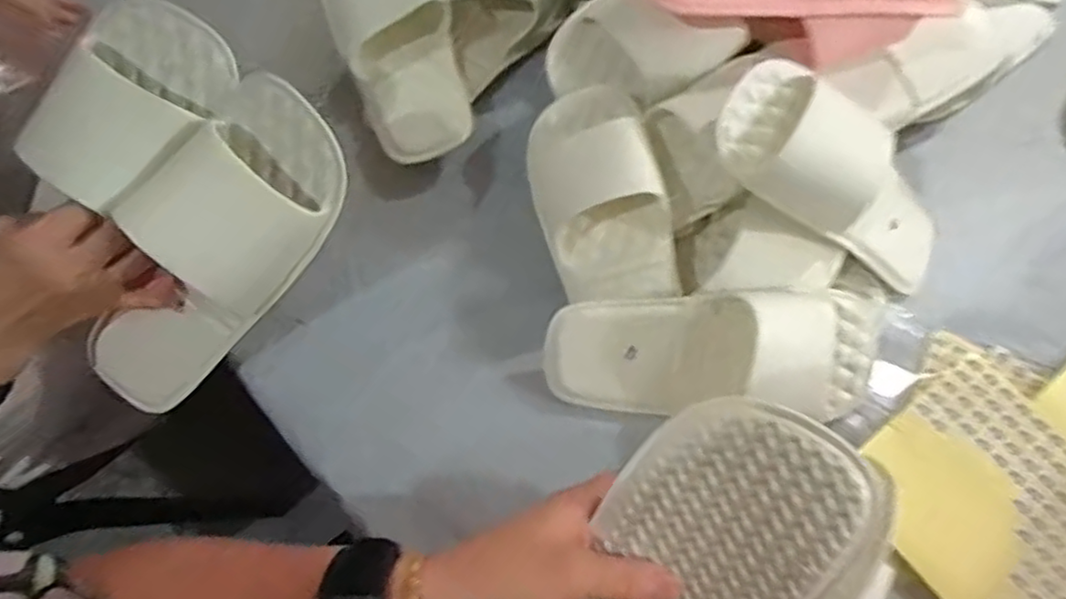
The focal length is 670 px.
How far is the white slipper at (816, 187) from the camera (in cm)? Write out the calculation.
Edge pixels: (727, 98), (934, 239)
Actual span across the view ~ 18.1 cm
Span in pixels = sqrt((934 - 727)**2 + (239 - 98)**2) = 250 px
Distance = focal length * actual span / span in pixels = 670 * 18.1 / 250 = 48.5 cm
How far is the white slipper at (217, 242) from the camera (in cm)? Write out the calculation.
Edge pixels: (325, 120), (92, 368)
Actual span across the view ~ 23.6 cm
Span in pixels = sqrt((325 - 92)**2 + (368 - 120)**2) = 340 px
Distance = focal length * actual span / span in pixels = 670 * 23.6 / 340 = 46.5 cm
